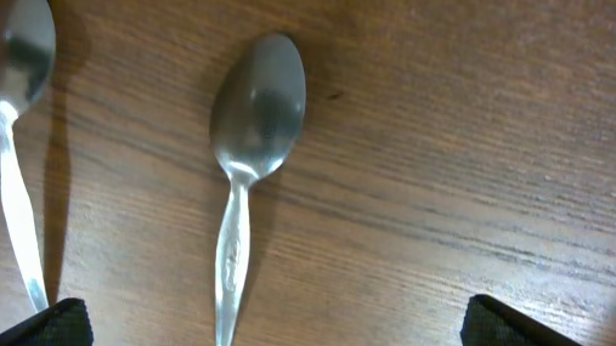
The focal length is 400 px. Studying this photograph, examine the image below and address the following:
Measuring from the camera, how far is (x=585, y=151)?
131mm

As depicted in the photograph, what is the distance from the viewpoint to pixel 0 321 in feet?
0.555

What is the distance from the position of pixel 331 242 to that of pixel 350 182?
2.5cm

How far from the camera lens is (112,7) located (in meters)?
0.118

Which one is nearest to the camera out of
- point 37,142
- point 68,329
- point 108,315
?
point 68,329

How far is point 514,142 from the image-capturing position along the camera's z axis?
0.427 ft

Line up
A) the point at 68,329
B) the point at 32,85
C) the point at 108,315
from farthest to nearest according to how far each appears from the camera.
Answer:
the point at 108,315 → the point at 32,85 → the point at 68,329

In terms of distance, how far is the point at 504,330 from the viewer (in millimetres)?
81

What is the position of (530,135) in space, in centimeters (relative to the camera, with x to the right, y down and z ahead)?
(7.0, -1.2, 12.9)

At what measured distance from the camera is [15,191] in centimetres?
12.9

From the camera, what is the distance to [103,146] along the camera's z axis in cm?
13.5

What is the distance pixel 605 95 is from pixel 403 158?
6.1 centimetres

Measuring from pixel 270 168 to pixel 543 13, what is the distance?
8.9 cm

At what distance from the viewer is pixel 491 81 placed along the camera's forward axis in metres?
0.123

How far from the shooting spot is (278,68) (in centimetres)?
11.8

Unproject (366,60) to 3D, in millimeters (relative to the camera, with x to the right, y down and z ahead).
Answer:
(18, -34, 122)

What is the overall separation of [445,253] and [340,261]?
0.124ft

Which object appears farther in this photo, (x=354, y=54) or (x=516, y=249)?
(x=516, y=249)

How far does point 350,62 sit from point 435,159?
0.043 metres

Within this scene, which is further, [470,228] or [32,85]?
[470,228]

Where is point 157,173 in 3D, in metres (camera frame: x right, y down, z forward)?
(-0.054, 0.000, 0.138)

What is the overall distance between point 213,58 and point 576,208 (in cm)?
13.0

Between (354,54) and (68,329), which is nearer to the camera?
(68,329)
